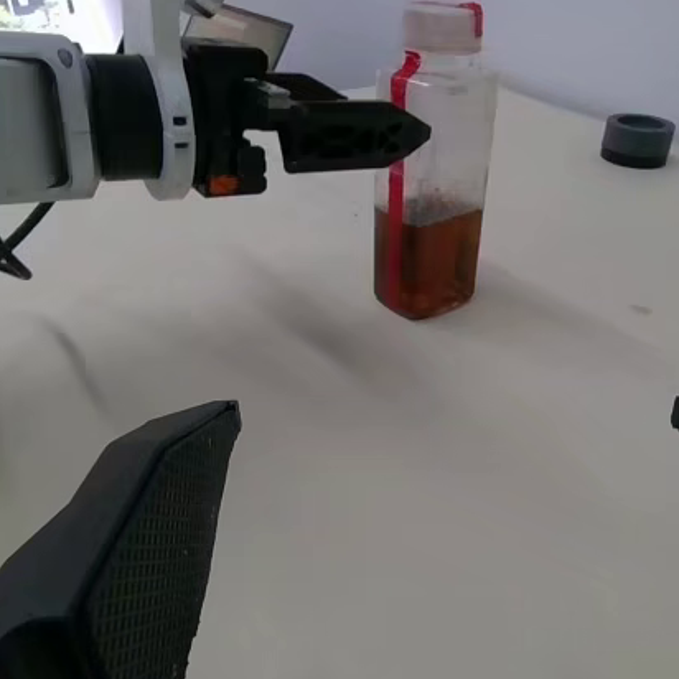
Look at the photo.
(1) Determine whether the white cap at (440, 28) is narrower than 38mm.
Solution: Yep.
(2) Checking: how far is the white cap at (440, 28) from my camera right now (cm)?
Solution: 28.9
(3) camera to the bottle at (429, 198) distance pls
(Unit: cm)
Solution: 33.0
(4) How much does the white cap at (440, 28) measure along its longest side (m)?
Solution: 0.036
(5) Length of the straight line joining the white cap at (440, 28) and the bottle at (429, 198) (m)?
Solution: 0.079
